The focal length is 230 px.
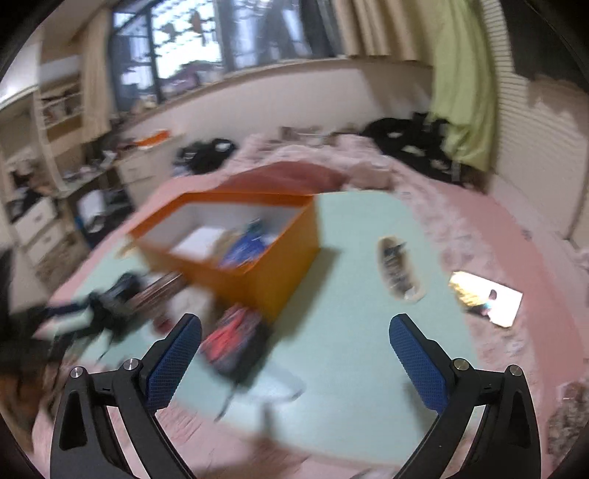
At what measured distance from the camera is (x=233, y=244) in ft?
0.78

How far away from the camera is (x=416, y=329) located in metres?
0.09

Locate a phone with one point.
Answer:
(486, 298)

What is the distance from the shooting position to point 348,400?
135mm

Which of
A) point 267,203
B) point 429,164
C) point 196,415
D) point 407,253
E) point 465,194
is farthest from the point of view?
point 429,164

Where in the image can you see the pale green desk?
(353,343)

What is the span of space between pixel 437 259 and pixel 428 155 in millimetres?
1086

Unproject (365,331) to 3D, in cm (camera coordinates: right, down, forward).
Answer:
(6.0, 6.9, 17.9)

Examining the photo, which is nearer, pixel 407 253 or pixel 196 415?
pixel 196 415

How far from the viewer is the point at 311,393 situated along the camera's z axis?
14.4 cm

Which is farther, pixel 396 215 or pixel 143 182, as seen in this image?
pixel 143 182

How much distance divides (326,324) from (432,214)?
55.1 cm

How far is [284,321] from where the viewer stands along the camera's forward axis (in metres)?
0.20

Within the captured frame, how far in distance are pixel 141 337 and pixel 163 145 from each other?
1.50 m

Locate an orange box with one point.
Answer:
(257,255)

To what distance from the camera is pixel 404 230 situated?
282 mm

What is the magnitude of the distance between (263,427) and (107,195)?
204.7cm

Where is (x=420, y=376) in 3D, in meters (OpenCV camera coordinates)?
(0.049, 0.049, 0.069)

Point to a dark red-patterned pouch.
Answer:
(235, 343)

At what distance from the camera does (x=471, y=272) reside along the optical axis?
375 mm

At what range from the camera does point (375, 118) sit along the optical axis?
1.16m
